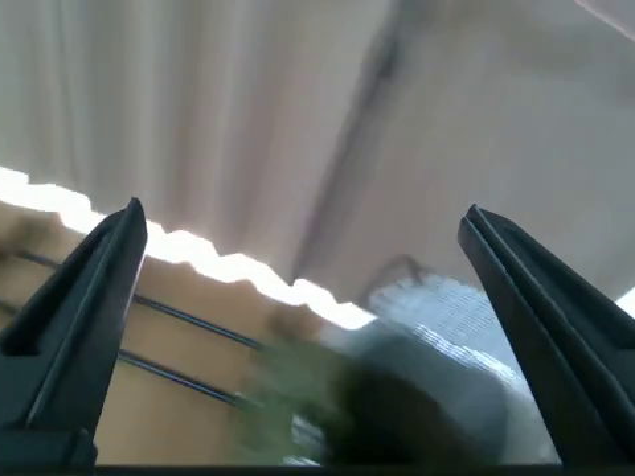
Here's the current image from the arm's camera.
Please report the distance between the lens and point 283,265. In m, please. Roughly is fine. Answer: The depth is 1.20 meters.
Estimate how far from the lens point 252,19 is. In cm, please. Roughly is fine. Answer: Depth: 78 centimeters.
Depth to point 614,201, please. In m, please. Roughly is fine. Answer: The depth is 0.91 meters.
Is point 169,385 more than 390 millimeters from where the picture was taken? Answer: Yes
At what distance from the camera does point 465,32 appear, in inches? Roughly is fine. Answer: The depth is 30 inches.
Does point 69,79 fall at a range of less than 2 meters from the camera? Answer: Yes
